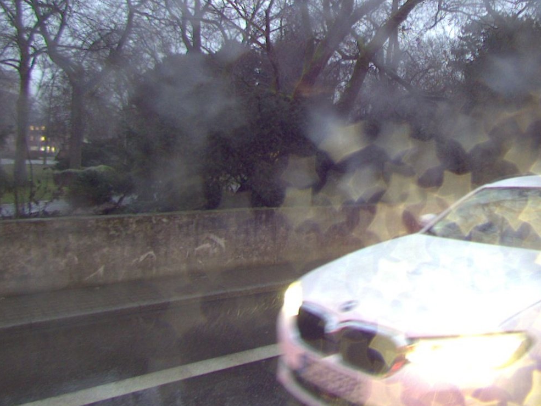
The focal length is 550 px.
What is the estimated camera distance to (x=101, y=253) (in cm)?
670

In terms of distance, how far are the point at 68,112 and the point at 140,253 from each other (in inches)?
1156

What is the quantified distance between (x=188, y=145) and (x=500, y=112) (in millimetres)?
8537

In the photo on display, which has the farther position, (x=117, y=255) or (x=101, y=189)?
(x=101, y=189)

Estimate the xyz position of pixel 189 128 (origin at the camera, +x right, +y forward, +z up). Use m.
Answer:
(-1.31, 9.24, 1.19)

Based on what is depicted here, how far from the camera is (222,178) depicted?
9.11 m

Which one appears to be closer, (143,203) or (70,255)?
(70,255)

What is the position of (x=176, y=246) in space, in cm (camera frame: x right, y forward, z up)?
(-115, 716, -52)

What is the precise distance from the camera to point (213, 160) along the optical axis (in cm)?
892

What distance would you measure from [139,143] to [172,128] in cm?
57

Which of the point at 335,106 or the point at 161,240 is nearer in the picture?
the point at 161,240

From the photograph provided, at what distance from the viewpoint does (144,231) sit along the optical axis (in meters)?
6.91

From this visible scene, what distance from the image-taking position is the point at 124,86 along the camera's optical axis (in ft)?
99.9

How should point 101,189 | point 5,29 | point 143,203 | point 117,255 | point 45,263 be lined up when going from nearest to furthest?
point 45,263 → point 117,255 → point 143,203 → point 101,189 → point 5,29

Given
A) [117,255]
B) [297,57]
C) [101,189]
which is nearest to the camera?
[117,255]

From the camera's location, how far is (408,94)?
23.5 m

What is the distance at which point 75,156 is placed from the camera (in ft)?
123

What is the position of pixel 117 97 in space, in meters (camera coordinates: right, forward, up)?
(-7.89, 29.71, 5.35)

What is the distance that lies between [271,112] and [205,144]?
1.33m

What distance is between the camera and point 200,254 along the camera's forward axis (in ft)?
24.0

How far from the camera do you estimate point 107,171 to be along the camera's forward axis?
12.9 metres

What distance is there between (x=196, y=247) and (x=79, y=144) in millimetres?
32716

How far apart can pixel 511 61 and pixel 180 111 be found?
9034 millimetres
